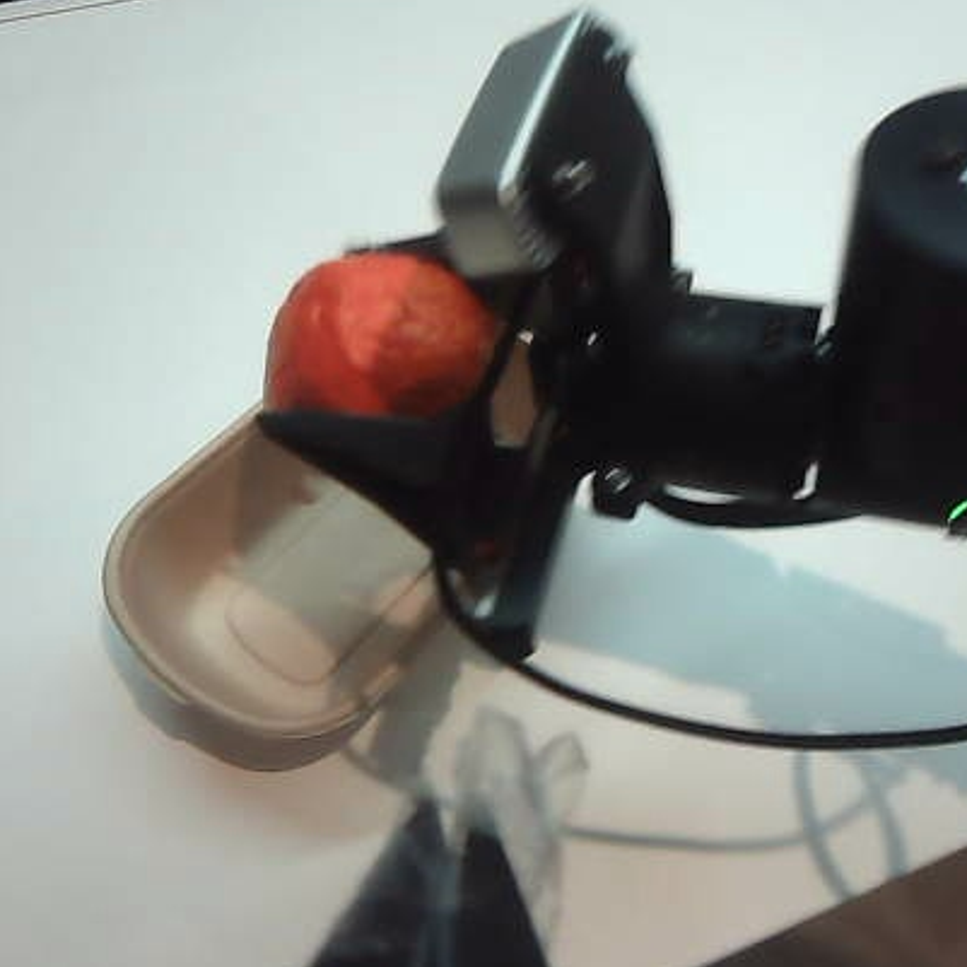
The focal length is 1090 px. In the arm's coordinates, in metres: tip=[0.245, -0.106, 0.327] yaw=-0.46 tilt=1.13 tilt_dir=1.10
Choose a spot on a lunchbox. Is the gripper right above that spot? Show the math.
Lunchbox: at (232, 633)
Going straight down, the gripper lands: below the image
Error right in the image: about -0.100 m
Error up in the image: about 0.148 m
Image right, in the arm's axes = (cos(yaw), sin(yaw)) = (cos(-0.46), sin(-0.46)) = (0.896, -0.444)
Image up, in the arm's axes = (-sin(yaw), cos(yaw)) = (0.444, 0.896)
Move = error right * image right + error up * image up = -0.100 * (0.896, -0.444) + 0.148 * (0.444, 0.896) = (-0.024, 0.177) m
Target = tip + move = (0.245, -0.106) + (-0.024, 0.177) = (0.221, 0.071) m
Length of the move = sqrt((-0.024)^2 + 0.177^2) = 0.179 m
Lined up (within 0.02 m)? 0.179 >= 0.02, so no
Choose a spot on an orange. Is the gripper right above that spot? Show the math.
Orange: at (377, 336)
Going straight down, the gripper lands: below the image
Error right in the image: about -0.038 m
Error up in the image: about 0.175 m
Image right, in the arm's axes = (cos(yaw), sin(yaw)) = (cos(-0.46), sin(-0.46)) = (0.896, -0.444)
Image up, in the arm's axes = (-sin(yaw), cos(yaw)) = (0.444, 0.896)
Move = error right * image right + error up * image up = -0.038 * (0.896, -0.444) + 0.175 * (0.444, 0.896) = (0.044, 0.174) m
Target = tip + move = (0.245, -0.106) + (0.044, 0.174) = (0.289, 0.068) m
Length of the move = sqrt(0.044^2 + 0.174^2) = 0.179 m
Lined up (within 0.02 m)? 0.179 >= 0.02, so no
